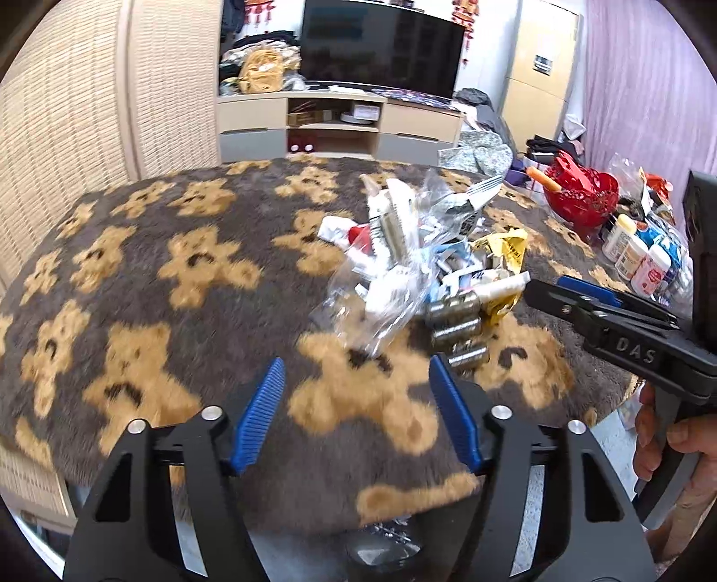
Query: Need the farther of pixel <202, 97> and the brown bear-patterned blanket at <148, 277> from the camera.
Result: Pixel <202, 97>.
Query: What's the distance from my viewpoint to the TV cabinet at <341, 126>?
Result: 1343 millimeters.
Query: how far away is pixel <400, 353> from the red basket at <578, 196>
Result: 541 millimeters.
